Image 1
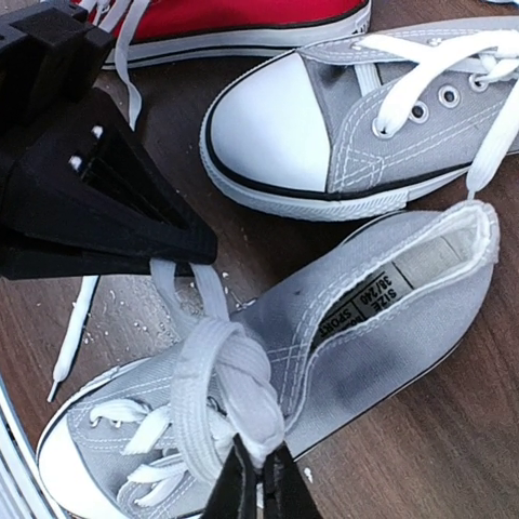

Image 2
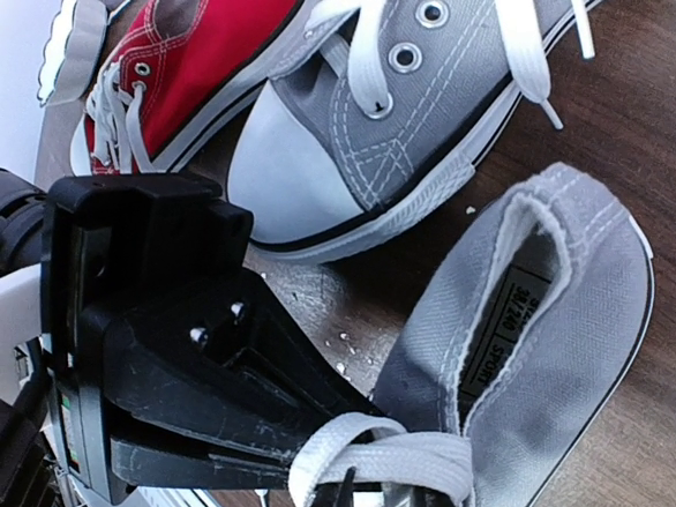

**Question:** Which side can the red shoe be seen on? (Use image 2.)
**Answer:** left

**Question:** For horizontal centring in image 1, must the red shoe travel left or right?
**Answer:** right

